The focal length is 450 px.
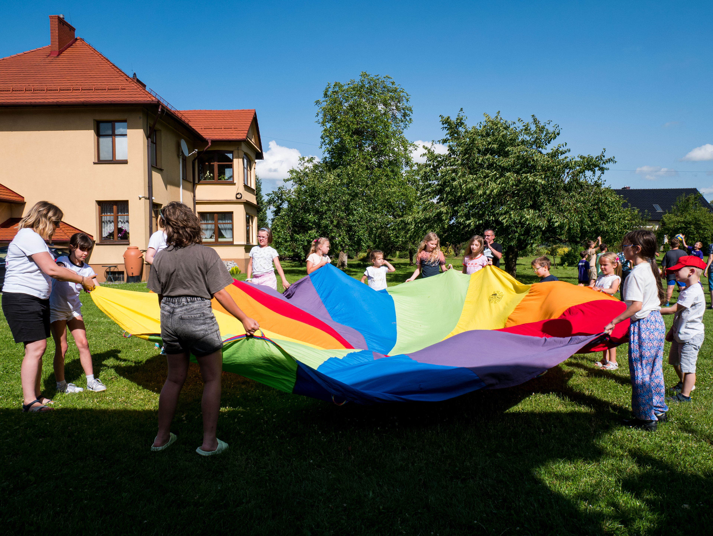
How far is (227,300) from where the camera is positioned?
3127mm

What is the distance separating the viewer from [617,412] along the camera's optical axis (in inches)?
167

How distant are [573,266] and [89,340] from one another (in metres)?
32.1

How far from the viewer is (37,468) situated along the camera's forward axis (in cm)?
312

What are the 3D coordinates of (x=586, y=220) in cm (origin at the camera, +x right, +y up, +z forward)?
(811, 167, 1573)

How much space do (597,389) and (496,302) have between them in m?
1.42

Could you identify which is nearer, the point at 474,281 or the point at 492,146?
the point at 474,281

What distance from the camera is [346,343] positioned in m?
4.84

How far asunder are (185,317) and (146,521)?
123 cm

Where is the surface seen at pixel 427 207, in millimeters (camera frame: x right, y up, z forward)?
(2810, 2393, 17719)

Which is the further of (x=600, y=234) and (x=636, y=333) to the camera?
(x=600, y=234)

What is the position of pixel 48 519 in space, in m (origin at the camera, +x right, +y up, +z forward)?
(-1.78, -1.45, 2.57)

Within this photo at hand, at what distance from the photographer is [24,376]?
395cm

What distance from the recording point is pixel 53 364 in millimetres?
4883

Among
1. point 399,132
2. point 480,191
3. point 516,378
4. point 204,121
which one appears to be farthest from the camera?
point 399,132

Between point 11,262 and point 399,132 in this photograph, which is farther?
point 399,132

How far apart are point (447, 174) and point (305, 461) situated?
1495cm

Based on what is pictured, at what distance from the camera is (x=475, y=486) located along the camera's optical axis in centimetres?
296

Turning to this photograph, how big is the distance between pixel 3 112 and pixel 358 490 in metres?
19.2

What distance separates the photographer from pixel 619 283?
532 cm

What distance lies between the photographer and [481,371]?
3445 mm

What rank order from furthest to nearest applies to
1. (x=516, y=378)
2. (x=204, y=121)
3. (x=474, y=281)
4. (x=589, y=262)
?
(x=204, y=121) > (x=589, y=262) > (x=474, y=281) > (x=516, y=378)

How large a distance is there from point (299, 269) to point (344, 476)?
23.7 metres
